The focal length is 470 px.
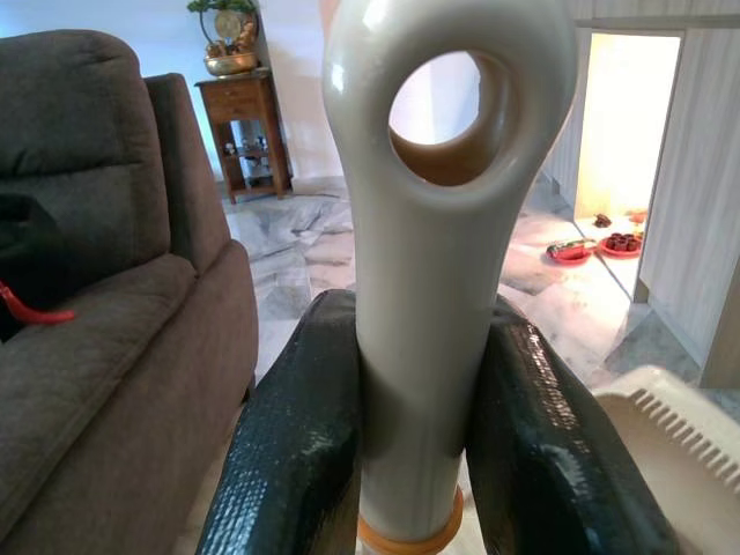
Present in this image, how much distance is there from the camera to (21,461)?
51.0 centimetres

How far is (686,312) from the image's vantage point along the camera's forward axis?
4.002 feet

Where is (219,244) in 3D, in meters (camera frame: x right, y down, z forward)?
(-0.347, -0.068, 1.046)

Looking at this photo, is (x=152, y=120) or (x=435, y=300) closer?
(x=435, y=300)

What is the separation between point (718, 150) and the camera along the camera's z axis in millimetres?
1030

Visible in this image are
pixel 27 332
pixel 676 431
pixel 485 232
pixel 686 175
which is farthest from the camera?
pixel 686 175

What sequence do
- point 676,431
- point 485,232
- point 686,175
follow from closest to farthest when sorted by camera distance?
point 485,232 < point 676,431 < point 686,175

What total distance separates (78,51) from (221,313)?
531 mm

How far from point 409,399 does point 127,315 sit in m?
0.801

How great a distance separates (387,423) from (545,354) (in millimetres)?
28

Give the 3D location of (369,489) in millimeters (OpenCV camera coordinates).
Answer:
(-1, 40, 88)

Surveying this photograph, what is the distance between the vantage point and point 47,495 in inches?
21.09

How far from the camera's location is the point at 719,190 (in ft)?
3.394

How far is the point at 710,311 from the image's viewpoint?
43.49 inches

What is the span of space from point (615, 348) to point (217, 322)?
1.061 meters

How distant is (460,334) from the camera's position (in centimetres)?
6.6

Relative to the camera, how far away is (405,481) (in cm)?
8.3

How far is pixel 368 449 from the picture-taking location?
8.1 cm

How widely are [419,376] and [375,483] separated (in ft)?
0.097

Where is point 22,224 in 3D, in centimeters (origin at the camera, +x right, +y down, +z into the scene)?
(-55.9, -7.9, 74.5)

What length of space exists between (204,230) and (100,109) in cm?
28.7

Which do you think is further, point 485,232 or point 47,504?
point 47,504

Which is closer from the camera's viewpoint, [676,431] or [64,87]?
[676,431]
